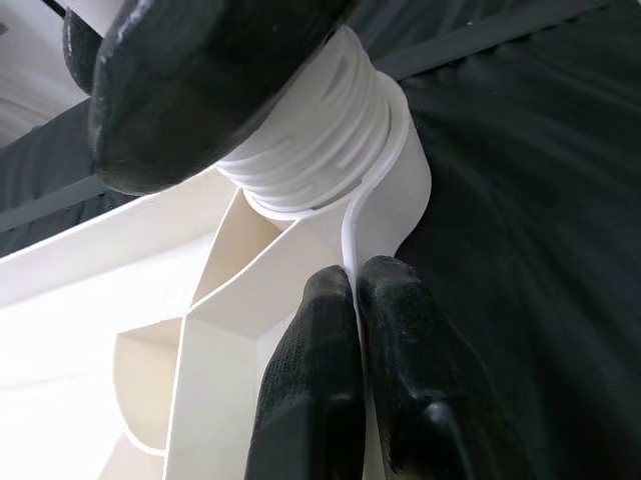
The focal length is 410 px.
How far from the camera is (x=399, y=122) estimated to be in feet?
0.372

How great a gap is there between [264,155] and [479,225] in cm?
7.9

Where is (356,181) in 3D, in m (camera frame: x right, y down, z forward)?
(0.008, -0.015, 0.111)

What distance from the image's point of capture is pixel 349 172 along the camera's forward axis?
0.109m

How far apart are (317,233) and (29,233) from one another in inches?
11.83

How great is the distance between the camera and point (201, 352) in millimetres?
140

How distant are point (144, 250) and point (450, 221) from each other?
6.29 inches

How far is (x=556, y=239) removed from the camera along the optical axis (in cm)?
12.8

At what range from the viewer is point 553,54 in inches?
6.48

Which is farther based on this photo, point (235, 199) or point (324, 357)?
point (235, 199)

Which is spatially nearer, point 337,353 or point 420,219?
point 337,353

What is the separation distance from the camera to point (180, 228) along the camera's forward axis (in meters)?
0.206

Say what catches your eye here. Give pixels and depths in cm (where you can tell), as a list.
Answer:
- ribbed white collar (321,150): 10.2 cm
- corner socket (386,214)

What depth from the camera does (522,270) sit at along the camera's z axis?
0.128 m

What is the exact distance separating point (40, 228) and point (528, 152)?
33.2cm

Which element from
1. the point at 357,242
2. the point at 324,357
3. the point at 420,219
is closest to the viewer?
the point at 324,357

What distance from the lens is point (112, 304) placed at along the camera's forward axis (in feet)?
0.741

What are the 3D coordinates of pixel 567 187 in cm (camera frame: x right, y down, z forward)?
(7.8, -1.6, 13.4)
